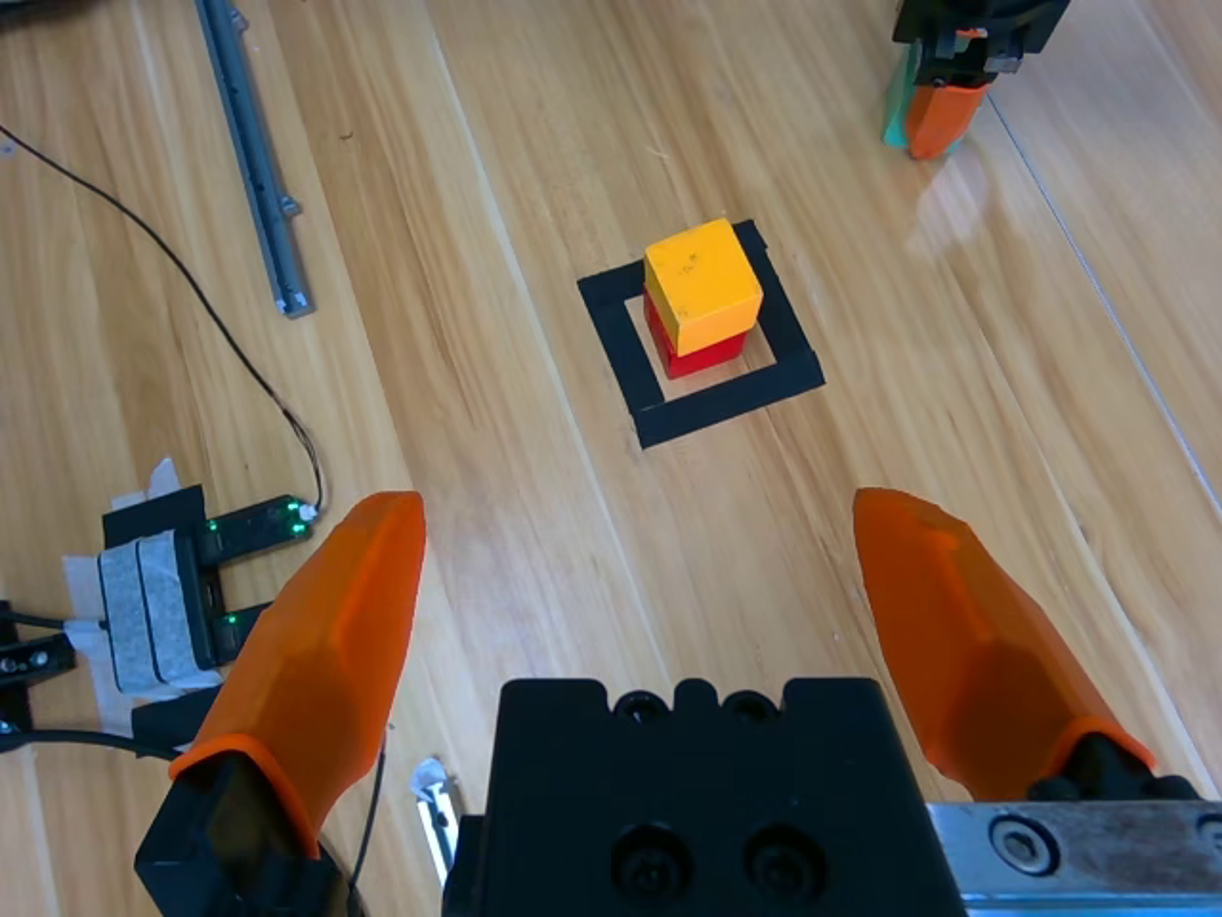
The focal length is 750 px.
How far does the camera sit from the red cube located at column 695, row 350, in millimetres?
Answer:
355 mm from the camera.
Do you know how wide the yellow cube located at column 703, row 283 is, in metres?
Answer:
Approximately 0.043 m.
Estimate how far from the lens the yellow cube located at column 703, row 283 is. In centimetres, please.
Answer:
It's about 32.2 cm away.
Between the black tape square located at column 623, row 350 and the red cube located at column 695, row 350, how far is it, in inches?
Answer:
Roughly 2.3 in in a straight line.
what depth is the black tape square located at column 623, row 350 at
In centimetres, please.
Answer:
Roughly 40.2 cm.
